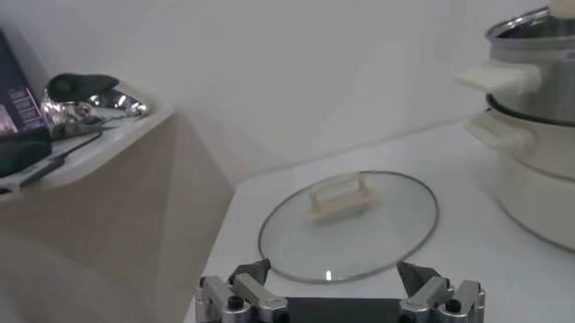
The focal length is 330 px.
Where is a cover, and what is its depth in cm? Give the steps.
Location: (348, 225)
Edge pixels: (261, 255), (434, 198)
Size in pixels = sqrt((434 - 261)**2 + (255 - 198)**2) = 182 px
Actual size ~ 27.3 cm
Depth = focal length * actual size / size in pixels = 330 * 27.3 / 182 = 49.5 cm
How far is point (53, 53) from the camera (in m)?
0.636
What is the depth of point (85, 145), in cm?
49.3
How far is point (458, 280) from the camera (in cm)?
35.8
